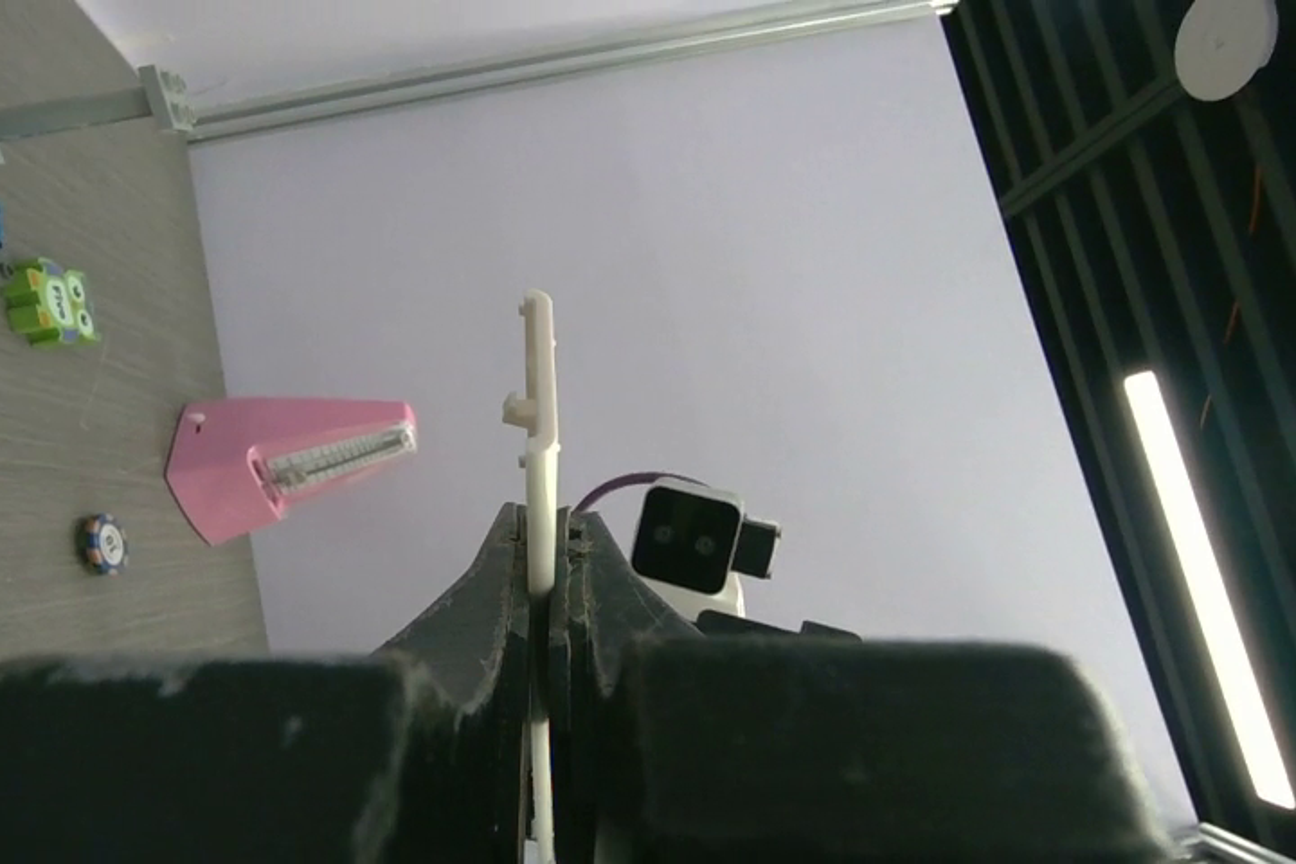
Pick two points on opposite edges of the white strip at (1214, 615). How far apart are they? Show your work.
Real span ≈ 120.0 cm
Opposite edges: (1136, 375), (1277, 805)
Apparent span = √((1277 − 1136)² + (805 − 375)²) = 453 px
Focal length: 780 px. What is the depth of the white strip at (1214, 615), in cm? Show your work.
Distance from the camera = focal length × real span ÷ apparent span = 780 × 120.0 ÷ 453 = 206.6 cm
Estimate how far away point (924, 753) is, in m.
0.032
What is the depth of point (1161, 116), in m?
2.090
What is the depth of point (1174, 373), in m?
2.158
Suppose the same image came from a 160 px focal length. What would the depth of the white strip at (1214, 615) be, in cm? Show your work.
Distance from the camera = focal length × real span ÷ apparent span = 160 × 120.0 ÷ 453 = 42.4 cm
